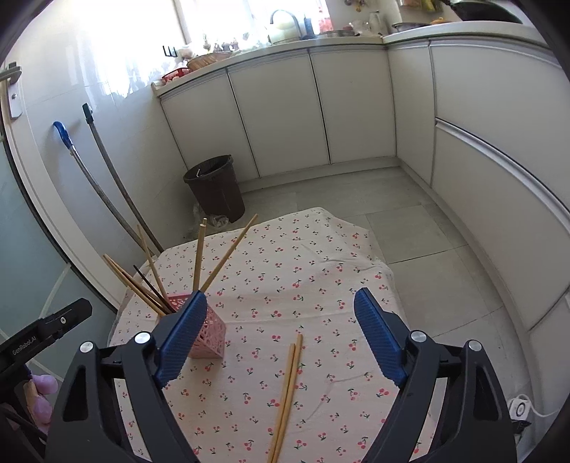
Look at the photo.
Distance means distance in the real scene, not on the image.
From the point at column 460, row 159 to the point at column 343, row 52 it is 28.3 inches.
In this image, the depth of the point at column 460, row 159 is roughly 20.9 inches.
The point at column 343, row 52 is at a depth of 29.3 inches.
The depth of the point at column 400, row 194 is 37.5 inches.
